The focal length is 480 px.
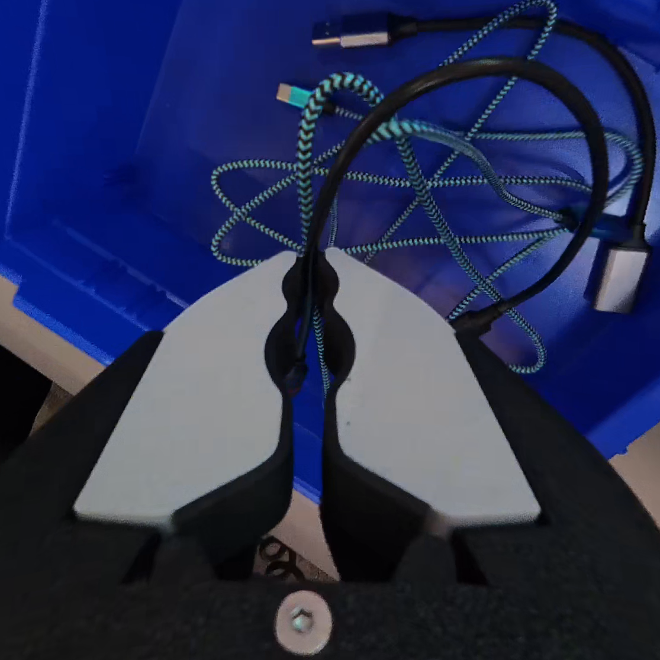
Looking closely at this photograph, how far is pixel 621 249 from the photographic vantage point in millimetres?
214

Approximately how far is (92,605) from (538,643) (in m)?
0.05

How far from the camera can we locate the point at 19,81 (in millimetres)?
169

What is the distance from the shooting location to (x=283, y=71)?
218mm

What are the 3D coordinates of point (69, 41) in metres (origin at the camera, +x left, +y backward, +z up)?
(0.104, -0.175, 0.116)

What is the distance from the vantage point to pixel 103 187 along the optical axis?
0.25 m

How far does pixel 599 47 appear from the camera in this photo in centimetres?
18.0

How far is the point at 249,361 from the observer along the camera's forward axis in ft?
0.29

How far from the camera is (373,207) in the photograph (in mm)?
240

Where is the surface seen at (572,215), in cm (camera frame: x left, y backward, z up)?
(-10.8, -21.4, 5.3)

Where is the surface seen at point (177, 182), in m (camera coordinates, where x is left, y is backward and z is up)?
(0.087, -0.260, 0.086)

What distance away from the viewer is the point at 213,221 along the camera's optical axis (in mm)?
267

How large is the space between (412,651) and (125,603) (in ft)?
0.10

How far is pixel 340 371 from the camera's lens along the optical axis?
96 millimetres
